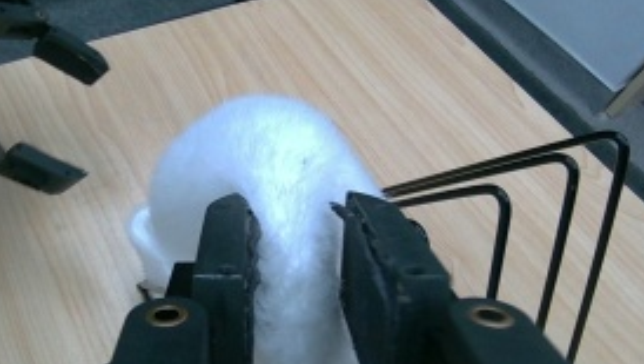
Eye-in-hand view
> Need depth of the spot at (631, 5) from the camera. [centimeters] Leave out the unit.
127.9
> I'd like the distance from the camera to the spot at (121, 163). [centimeters] Leave out the unit.
34.9
> Compare the depth of the spot at (461, 10) and the spot at (548, 327); which is closer to the camera?
spot at (548, 327)
> Which is at a greater distance from the camera, the spot at (628, 344) or the spot at (83, 50)?
spot at (628, 344)
> what depth is the spot at (520, 278) at
[centimeters] Leave out the unit.
36.2
